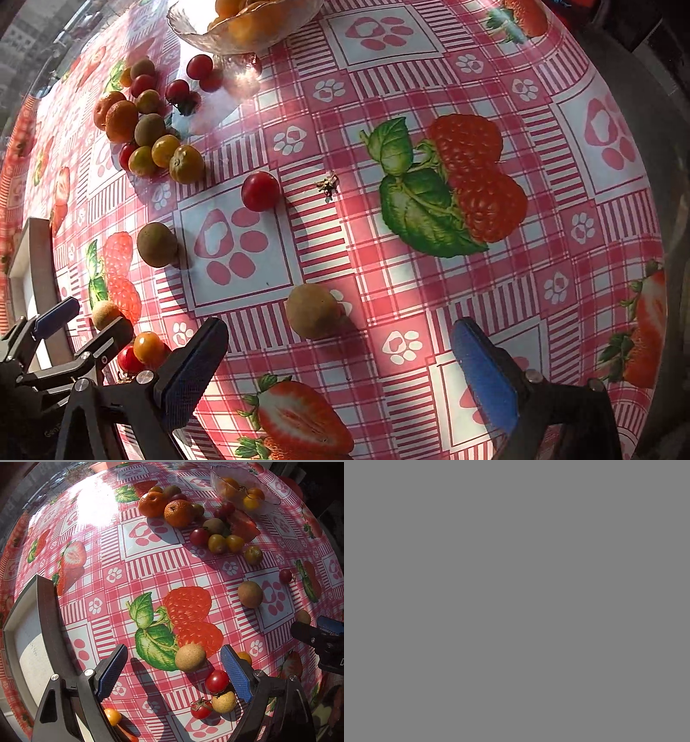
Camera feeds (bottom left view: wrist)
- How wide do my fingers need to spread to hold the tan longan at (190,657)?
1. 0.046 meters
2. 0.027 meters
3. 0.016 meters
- 2
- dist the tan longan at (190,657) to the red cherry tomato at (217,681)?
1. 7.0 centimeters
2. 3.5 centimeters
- 2
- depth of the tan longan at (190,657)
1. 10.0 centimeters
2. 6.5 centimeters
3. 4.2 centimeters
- 1
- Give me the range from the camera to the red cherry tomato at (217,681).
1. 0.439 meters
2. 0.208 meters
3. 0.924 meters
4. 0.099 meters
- 4
